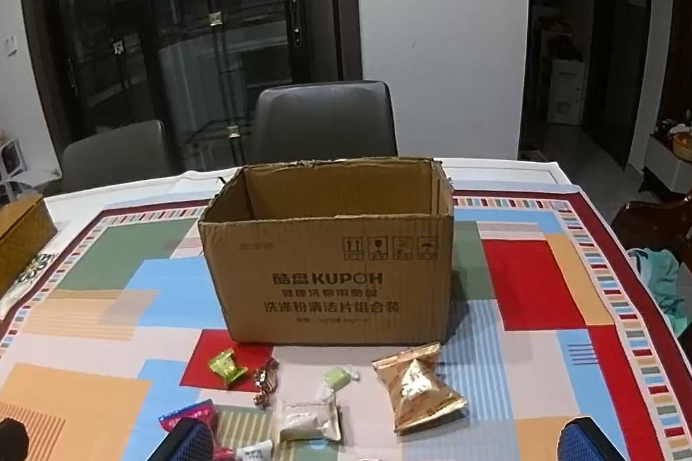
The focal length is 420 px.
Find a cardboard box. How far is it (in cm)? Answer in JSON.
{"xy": [339, 251], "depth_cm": 36.5}
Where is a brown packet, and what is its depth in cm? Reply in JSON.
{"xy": [422, 399], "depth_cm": 35.8}
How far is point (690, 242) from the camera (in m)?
0.75
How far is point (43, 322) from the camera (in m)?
0.49
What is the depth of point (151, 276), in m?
0.56
